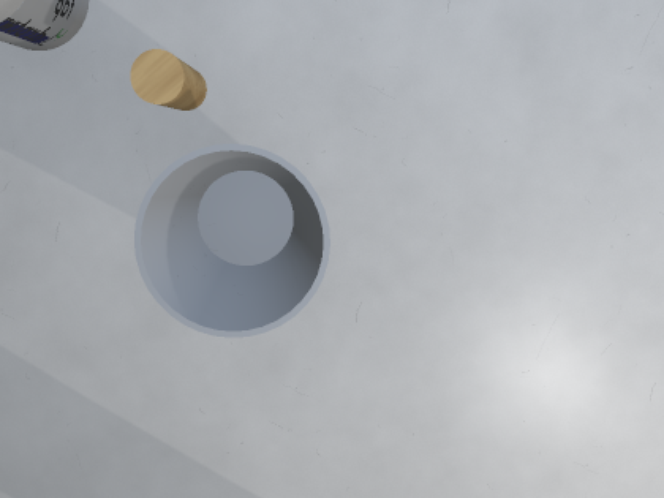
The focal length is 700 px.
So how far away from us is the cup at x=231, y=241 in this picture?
40 centimeters
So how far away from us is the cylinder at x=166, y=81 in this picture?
31 centimeters
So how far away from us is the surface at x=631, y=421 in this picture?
43 centimeters
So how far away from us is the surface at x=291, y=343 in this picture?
42 centimeters
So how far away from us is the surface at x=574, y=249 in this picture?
42 centimeters
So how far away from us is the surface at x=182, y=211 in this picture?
36 centimeters
